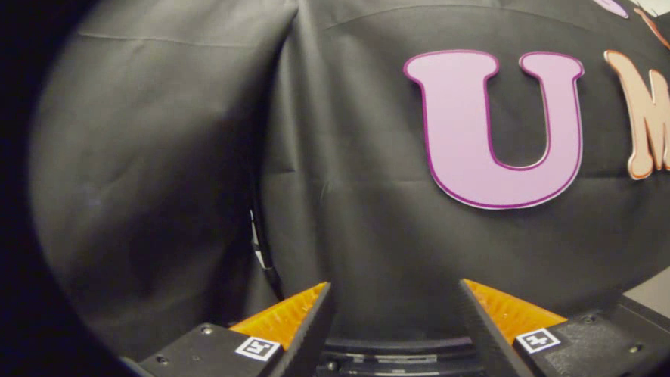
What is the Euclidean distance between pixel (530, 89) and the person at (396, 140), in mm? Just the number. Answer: Not in the image.
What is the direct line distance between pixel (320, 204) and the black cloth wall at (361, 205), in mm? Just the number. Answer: 66
